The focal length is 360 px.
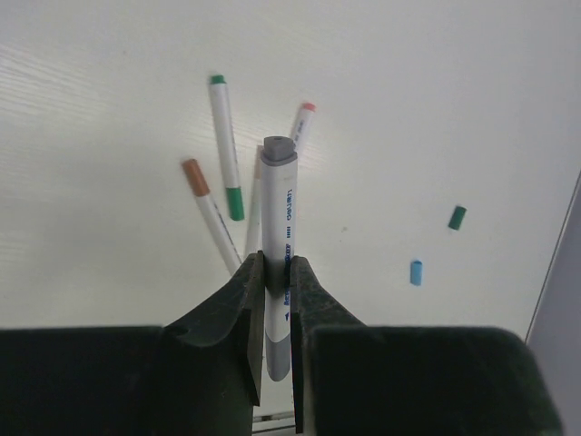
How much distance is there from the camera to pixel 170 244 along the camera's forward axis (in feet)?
0.99

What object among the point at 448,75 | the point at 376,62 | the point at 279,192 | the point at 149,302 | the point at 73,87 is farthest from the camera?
the point at 448,75

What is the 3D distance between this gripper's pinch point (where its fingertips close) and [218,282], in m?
0.19

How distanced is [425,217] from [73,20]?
0.40 metres

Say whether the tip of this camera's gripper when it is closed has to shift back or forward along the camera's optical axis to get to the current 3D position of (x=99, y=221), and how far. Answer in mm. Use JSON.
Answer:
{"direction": "forward", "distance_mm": 122}

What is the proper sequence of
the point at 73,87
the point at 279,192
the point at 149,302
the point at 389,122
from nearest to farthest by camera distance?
the point at 279,192 < the point at 73,87 < the point at 149,302 < the point at 389,122

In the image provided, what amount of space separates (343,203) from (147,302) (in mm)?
212

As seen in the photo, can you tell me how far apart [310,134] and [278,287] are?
8.86 inches

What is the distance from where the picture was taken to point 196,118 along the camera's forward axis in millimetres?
288

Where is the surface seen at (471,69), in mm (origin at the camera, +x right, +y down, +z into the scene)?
(215, -185, 423)

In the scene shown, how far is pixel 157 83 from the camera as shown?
0.883ft

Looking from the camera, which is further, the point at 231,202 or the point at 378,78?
the point at 378,78

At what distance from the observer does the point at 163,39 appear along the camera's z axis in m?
0.27

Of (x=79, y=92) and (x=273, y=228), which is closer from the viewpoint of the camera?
(x=273, y=228)

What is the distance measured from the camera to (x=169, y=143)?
28.3 cm

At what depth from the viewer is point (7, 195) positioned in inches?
9.49

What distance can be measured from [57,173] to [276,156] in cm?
21.6

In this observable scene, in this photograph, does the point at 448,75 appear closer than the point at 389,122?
No

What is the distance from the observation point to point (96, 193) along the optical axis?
0.873 feet

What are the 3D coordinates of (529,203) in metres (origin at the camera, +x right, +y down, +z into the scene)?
(0.367, -0.030, 0.545)

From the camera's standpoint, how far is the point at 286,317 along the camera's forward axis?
157 millimetres

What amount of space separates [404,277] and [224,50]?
1.074 ft

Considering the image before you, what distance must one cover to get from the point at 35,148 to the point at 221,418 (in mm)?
259

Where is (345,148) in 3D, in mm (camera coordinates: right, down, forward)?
(53, -76, 363)

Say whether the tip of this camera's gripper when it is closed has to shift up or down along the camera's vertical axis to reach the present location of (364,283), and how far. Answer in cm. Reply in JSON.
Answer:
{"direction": "down", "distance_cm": 5.5}

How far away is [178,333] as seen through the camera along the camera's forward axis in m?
0.07

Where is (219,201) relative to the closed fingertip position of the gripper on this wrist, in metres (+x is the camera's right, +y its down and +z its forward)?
(-0.059, -0.035, 0.163)
